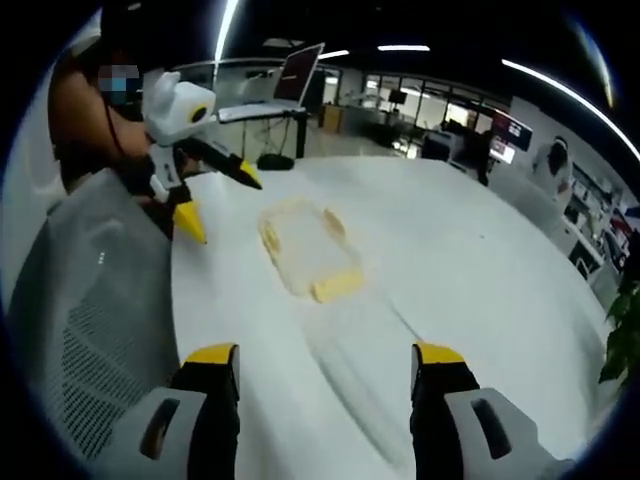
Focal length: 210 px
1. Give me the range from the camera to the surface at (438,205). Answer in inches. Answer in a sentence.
From the lens, the surface at (438,205) is about 19.3in away.
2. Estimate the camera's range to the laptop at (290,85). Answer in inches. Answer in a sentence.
The camera sees the laptop at (290,85) at a depth of 23.2in.
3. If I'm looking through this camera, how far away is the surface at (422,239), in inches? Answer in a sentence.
Along the camera's viewing axis, the surface at (422,239) is 14.1in out.
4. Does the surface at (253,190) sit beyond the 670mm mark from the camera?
No.
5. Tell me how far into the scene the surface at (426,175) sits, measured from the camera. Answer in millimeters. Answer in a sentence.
Measured from the camera, the surface at (426,175) is 683mm away.
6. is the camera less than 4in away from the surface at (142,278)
No.
